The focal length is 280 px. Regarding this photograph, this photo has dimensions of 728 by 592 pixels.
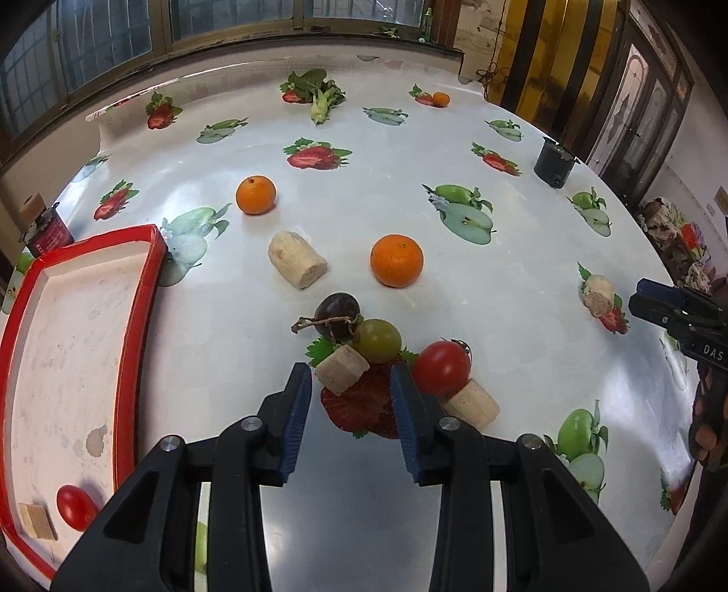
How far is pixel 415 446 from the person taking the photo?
73 mm

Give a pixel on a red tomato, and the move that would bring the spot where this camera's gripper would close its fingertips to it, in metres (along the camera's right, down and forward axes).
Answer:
[440, 367], offset (0.048, 0.001, 0.008)

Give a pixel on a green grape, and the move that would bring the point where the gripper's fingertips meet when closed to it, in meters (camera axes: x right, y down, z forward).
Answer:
(378, 340), offset (0.016, -0.012, 0.021)

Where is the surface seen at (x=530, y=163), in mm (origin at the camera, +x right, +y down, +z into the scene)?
(307, -228, 362)

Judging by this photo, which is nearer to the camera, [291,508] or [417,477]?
[417,477]

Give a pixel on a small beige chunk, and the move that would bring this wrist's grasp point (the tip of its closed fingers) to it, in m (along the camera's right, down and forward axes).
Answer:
(342, 368), offset (-0.003, 0.000, 0.009)

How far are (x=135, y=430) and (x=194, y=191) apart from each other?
23.7 cm

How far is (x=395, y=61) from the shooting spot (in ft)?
1.386

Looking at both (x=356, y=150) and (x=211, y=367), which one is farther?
(x=356, y=150)

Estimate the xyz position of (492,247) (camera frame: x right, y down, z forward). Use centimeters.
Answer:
(13.2, -4.7, 23.1)

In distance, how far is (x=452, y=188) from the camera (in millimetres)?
278

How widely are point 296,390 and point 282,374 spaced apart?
0.063 m

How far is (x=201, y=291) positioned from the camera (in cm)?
18.5

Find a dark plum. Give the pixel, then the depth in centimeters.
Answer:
(338, 312), 15.6 centimeters

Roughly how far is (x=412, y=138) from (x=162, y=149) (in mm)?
380

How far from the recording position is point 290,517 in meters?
0.112

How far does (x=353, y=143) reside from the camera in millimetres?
317

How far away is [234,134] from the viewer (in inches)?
13.18

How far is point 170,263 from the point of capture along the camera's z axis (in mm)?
197

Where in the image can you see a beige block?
(37,522)

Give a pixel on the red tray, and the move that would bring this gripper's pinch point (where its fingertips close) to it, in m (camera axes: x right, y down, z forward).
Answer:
(146, 278), offset (-0.142, -0.049, 0.027)

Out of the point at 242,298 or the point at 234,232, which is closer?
the point at 242,298

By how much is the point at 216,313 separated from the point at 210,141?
0.986ft
